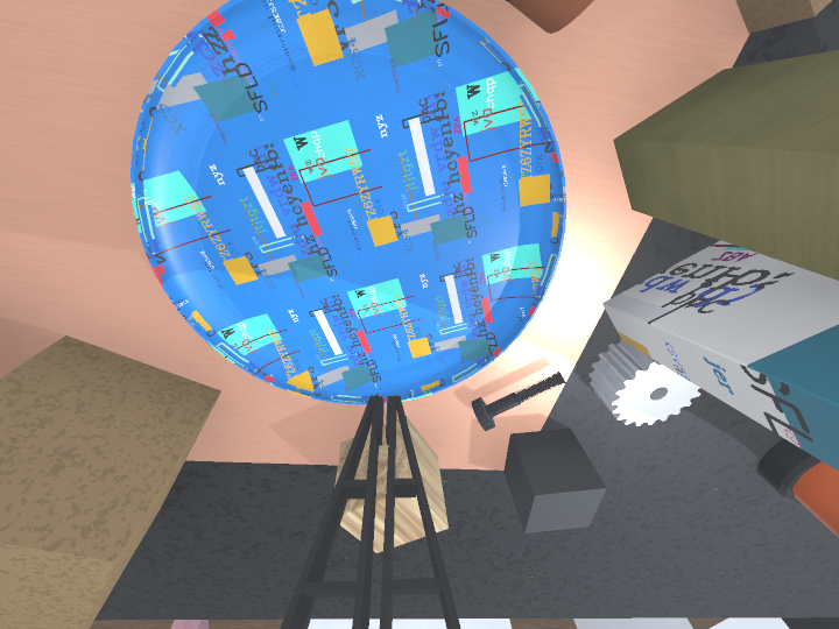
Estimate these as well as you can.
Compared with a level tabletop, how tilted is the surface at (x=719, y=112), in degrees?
90

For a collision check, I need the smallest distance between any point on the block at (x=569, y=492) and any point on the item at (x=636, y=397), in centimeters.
3.3

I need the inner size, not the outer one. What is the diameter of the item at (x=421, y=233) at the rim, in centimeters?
16.7

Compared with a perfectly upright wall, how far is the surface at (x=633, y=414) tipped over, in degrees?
90

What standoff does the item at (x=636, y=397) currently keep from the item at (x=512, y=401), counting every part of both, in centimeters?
2.2

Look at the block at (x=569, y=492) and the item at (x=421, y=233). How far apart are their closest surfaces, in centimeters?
7.7

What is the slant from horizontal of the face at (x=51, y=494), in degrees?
90

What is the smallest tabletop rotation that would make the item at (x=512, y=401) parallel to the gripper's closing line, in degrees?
31

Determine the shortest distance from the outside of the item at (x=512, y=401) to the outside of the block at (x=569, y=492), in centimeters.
3.1

